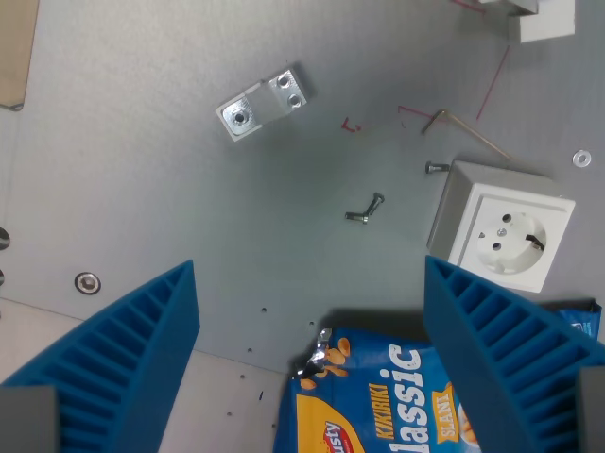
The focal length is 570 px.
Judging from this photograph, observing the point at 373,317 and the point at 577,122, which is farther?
the point at 373,317

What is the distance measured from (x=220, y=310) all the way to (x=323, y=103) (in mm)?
165

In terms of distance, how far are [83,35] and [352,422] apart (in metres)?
0.308

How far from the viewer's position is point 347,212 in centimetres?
38.2

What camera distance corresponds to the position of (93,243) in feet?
1.280

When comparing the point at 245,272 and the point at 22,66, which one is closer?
the point at 22,66

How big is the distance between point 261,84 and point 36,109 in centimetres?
13.9

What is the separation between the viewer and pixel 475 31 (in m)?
0.336

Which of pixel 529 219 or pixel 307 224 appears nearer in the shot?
pixel 529 219

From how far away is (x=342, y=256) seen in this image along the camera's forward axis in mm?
397

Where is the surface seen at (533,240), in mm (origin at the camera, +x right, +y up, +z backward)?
(139, 0, -350)

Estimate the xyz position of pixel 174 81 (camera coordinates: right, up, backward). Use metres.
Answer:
(-0.078, 0.095, -0.346)

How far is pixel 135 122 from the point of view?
356 millimetres

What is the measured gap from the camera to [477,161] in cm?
36.9

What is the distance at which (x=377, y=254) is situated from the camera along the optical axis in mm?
396

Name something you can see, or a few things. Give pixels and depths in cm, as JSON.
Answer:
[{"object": "small metal bracket", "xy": [265, 103], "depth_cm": 33.7}, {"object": "white socket", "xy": [506, 231], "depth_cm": 35.1}, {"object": "snack bag", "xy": [378, 397], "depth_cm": 40.2}, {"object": "grey metal bench", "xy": [141, 141], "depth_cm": 36.1}]

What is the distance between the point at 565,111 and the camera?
0.357m

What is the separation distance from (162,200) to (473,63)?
0.696 feet
